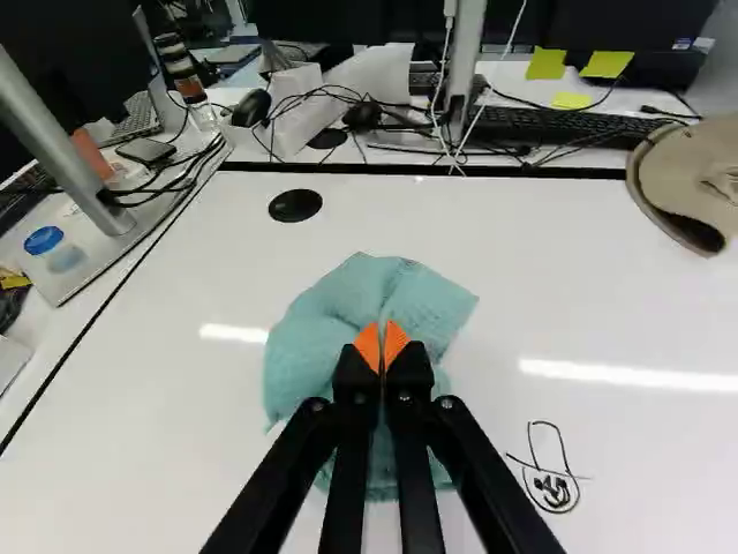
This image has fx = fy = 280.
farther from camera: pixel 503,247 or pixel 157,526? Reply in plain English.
When pixel 503,247 and pixel 157,526 are compared by camera distance, the farther is pixel 503,247.

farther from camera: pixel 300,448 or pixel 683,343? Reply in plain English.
When pixel 300,448 and pixel 683,343 are compared by camera distance, the farther is pixel 683,343.

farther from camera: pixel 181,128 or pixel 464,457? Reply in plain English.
When pixel 181,128 and pixel 464,457 are compared by camera distance, the farther is pixel 181,128.

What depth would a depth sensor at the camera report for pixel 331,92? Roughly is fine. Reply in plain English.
From the look of it, pixel 331,92 is 59 centimeters from the camera.

